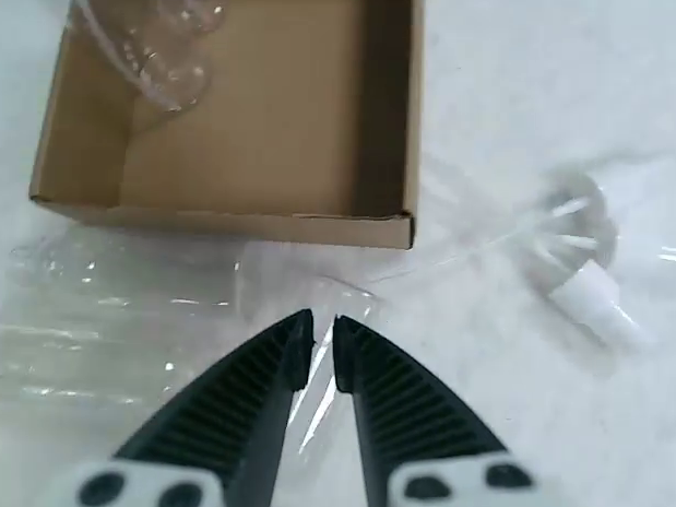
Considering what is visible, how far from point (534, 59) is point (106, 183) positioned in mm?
225

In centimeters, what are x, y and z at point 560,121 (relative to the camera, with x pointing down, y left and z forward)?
(-6.5, -11.0, 24.2)

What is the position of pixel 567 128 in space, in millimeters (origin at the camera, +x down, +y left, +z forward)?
(-62, -113, 241)

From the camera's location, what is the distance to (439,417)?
93mm

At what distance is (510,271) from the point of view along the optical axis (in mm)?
230

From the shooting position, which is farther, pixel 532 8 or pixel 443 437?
pixel 532 8

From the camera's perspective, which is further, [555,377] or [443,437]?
[555,377]

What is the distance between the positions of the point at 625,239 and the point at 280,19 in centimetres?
20.8

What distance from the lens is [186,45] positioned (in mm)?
268

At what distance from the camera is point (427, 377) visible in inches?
4.23

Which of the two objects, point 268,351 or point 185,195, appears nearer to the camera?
point 268,351

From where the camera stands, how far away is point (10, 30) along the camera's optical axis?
0.294 metres

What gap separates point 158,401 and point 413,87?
184 mm

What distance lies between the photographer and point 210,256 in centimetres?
25.0

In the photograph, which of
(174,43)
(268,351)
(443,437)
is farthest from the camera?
(174,43)

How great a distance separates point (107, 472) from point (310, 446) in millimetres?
161

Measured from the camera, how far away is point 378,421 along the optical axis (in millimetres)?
95

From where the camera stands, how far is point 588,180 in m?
0.229

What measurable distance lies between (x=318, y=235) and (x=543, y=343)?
113 mm

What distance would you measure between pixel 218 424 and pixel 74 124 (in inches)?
7.29

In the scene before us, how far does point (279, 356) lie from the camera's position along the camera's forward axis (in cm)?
11.8

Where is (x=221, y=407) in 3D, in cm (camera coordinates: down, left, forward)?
(3.0, 2.3, 9.6)

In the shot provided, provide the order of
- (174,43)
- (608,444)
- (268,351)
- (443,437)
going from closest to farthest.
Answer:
1. (443,437)
2. (268,351)
3. (608,444)
4. (174,43)
